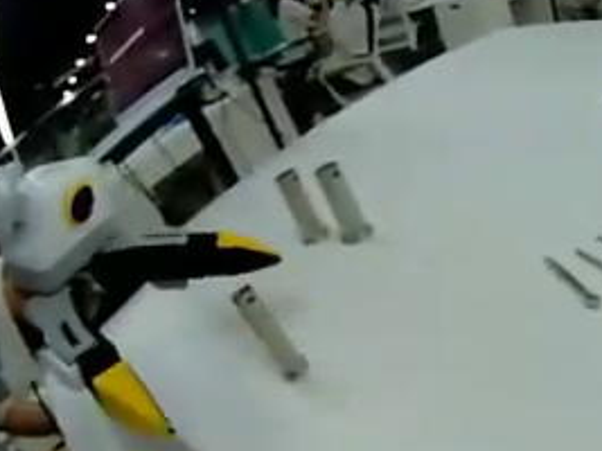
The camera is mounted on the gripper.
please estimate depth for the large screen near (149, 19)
roughly 778 millimetres
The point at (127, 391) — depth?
roughly 218 millimetres
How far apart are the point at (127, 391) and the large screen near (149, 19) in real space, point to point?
roughly 746 millimetres
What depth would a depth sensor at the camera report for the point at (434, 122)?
roughly 559 millimetres
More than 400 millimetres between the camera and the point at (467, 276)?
no
